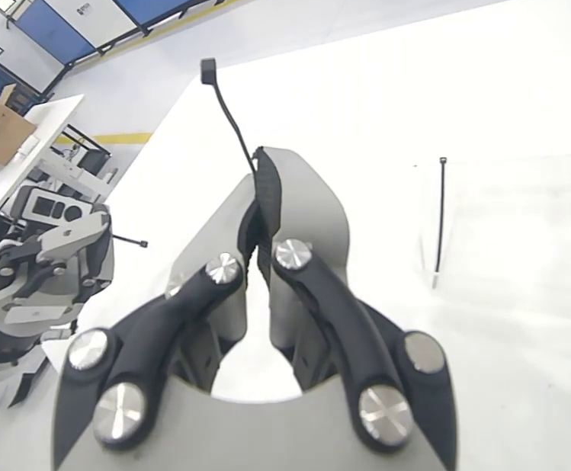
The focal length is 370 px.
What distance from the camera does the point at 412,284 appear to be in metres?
0.284

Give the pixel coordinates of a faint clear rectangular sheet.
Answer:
[520,222]

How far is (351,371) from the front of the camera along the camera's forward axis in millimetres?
69

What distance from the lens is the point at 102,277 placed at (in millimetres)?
268

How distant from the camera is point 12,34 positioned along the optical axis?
145.58 inches

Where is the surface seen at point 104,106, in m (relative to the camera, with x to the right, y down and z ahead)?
(-1.627, -1.181, 2.858)

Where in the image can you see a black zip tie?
(231, 116)

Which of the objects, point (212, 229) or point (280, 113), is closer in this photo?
point (212, 229)

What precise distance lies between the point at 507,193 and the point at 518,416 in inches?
5.92

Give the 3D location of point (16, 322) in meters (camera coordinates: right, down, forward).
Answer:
(-0.204, 0.064, 0.262)

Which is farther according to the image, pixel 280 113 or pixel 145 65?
pixel 145 65

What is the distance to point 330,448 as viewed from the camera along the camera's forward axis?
6.1cm

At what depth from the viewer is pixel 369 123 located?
0.375 metres

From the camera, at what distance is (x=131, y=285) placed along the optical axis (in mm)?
472

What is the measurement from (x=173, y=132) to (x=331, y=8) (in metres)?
1.582

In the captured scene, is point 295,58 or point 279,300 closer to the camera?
point 279,300

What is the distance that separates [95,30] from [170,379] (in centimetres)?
472.6

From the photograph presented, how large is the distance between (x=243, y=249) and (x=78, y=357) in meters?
0.045

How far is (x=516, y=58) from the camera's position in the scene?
31.0 centimetres
